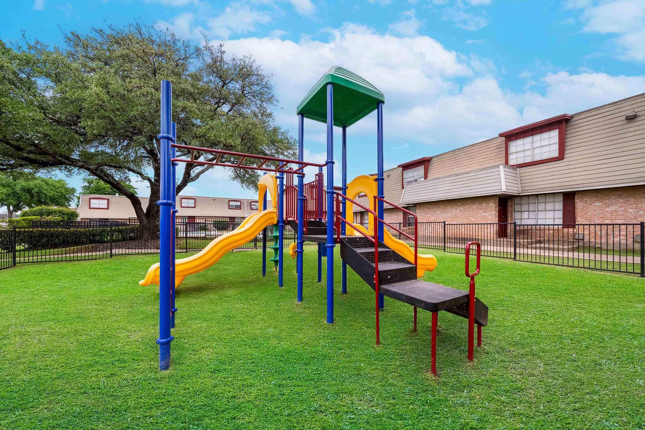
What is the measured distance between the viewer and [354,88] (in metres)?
4.61

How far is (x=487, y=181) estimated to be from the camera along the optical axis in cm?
1368

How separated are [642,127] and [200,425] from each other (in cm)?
1548

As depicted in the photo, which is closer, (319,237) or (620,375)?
(620,375)

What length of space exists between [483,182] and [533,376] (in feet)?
43.4

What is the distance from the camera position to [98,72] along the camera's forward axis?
1214 centimetres

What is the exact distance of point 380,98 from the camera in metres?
5.11

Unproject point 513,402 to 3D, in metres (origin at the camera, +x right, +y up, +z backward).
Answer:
(1.56, -1.53, -2.24)

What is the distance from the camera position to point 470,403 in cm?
224

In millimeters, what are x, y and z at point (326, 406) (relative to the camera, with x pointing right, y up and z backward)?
(36, -1538, -2209)

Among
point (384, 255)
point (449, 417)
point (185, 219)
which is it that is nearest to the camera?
point (449, 417)

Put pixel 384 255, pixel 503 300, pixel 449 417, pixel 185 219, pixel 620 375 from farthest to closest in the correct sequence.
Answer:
pixel 185 219
pixel 503 300
pixel 384 255
pixel 620 375
pixel 449 417

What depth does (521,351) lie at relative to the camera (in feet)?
10.1

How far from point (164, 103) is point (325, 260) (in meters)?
8.41

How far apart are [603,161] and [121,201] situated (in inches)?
1704

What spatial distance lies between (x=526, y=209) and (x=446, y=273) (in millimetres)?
9204

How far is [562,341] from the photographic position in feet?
10.8

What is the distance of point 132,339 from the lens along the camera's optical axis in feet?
11.3

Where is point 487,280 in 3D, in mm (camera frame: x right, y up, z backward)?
(3884, -1533, -6469)

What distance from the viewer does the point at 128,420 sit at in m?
2.04

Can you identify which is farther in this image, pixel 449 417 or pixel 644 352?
pixel 644 352

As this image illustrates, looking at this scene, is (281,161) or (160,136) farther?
(281,161)

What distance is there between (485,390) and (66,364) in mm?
4071
